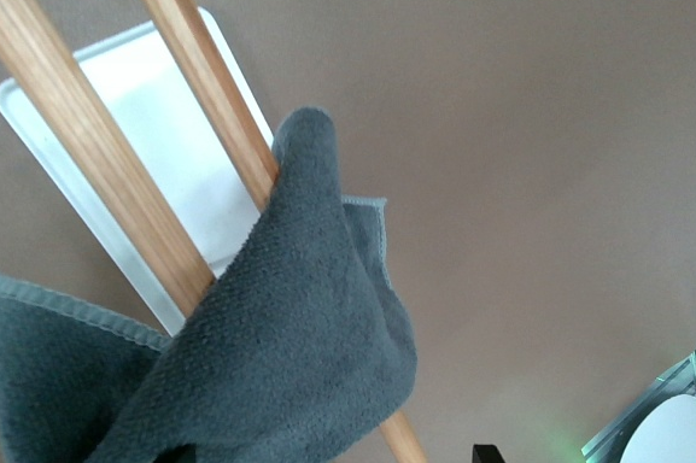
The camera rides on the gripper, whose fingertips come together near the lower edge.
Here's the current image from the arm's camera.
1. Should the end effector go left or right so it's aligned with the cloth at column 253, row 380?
My answer: left.
